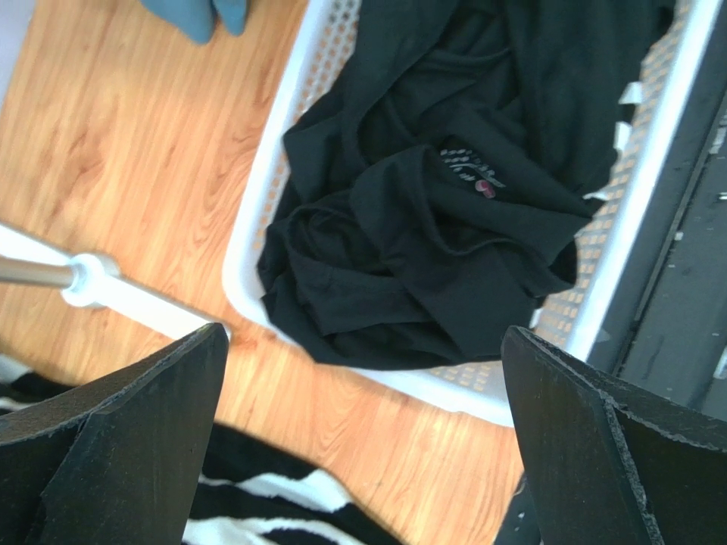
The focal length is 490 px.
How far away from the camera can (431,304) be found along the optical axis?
30.3 centimetres

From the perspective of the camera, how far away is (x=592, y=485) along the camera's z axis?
0.088 metres

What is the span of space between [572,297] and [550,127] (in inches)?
4.48

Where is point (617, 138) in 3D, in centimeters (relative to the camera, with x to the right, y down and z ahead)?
(15.3, -8.1, 29.3)

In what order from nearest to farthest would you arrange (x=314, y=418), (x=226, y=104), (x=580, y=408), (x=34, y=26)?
(x=580, y=408) < (x=314, y=418) < (x=226, y=104) < (x=34, y=26)

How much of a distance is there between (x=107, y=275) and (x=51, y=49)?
11.69 inches

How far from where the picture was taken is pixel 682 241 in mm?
387

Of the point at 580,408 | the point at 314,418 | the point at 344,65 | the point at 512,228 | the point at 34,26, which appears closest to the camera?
the point at 580,408

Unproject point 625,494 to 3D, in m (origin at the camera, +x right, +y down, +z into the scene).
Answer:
(0.042, 0.036, 0.077)

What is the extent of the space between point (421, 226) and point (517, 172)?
6.2 centimetres

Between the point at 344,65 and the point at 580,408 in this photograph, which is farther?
the point at 344,65

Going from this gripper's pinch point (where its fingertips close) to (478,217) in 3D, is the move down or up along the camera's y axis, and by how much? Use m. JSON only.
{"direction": "up", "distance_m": 0.052}

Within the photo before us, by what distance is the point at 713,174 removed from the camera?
38.4cm

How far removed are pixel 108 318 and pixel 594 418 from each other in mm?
555

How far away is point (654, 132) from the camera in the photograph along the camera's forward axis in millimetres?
305

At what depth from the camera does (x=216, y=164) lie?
0.512 meters

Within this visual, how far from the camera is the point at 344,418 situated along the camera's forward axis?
457 millimetres

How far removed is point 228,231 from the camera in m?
0.503

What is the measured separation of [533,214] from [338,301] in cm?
13.1

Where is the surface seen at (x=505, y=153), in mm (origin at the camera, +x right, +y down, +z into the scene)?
(79, -66, 274)

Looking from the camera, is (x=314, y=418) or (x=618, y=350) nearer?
(x=618, y=350)

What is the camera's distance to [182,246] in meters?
0.518

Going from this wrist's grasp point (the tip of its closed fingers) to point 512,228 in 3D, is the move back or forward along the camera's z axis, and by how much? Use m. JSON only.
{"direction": "forward", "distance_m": 0.129}

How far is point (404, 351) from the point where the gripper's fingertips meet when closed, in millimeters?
190

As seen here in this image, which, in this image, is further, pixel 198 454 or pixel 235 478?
pixel 235 478

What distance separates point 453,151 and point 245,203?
0.172 metres

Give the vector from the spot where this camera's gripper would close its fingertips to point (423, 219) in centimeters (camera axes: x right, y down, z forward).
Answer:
(3.4, -5.1, 13.4)
